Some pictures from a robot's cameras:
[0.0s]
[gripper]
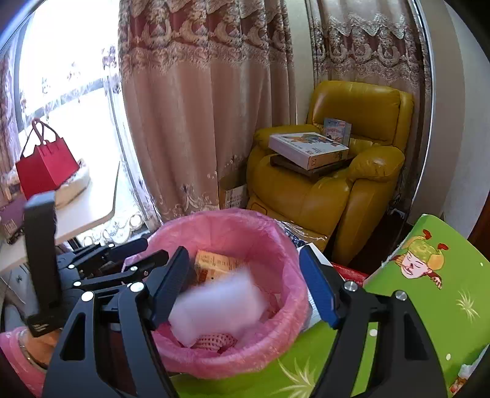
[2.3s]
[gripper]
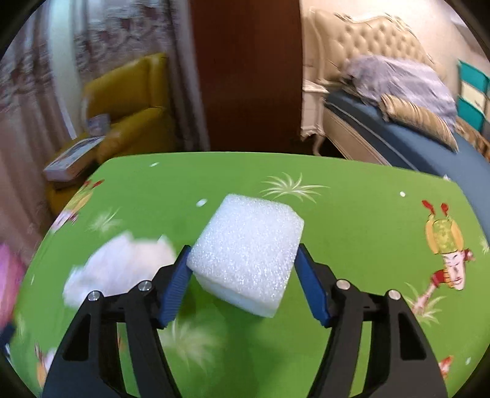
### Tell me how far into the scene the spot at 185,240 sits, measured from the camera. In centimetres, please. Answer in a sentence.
Along the camera's viewing axis, the spot at 185,240 is 18.3 centimetres out.

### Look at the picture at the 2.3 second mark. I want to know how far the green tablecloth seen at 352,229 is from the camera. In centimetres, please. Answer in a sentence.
The green tablecloth seen at 352,229 has a depth from the camera of 17.1 centimetres.

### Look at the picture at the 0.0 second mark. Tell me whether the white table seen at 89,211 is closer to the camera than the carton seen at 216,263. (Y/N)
N

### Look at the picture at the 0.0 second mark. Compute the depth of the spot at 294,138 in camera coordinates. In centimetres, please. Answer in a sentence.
The distance between the lens and the spot at 294,138 is 99.2 centimetres.

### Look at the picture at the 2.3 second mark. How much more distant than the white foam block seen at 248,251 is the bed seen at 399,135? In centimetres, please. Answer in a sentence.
Behind the white foam block seen at 248,251, at a greater camera distance, sits the bed seen at 399,135, by 55.5 centimetres.

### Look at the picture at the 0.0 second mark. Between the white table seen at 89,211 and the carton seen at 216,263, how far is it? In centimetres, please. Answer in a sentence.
The direct distance between the carton seen at 216,263 and the white table seen at 89,211 works out to 41.7 centimetres.

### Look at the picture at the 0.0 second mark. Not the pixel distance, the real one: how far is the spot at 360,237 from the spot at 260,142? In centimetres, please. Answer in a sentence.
From the spot at 360,237 to the spot at 260,142 it is 79.0 centimetres.

